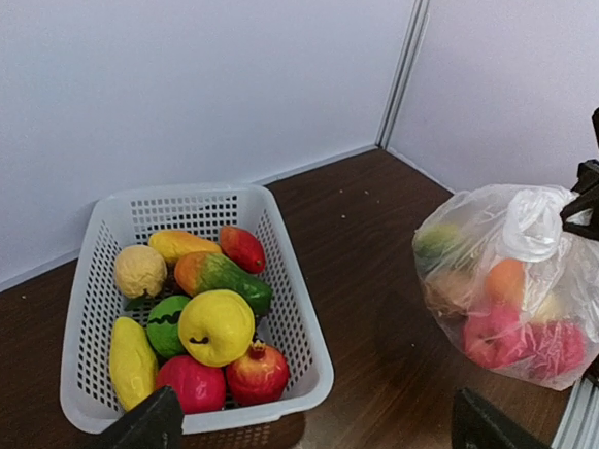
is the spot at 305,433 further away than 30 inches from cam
No.
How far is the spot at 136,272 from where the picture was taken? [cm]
Maybe 40.7 centimeters.
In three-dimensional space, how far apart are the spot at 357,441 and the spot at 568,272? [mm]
That's roughly 300 millimeters.
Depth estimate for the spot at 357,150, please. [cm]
Somewhere near 90.1 centimeters.
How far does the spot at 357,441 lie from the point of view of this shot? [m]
0.349 meters from the camera.
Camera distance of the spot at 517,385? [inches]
Depth: 16.4 inches.
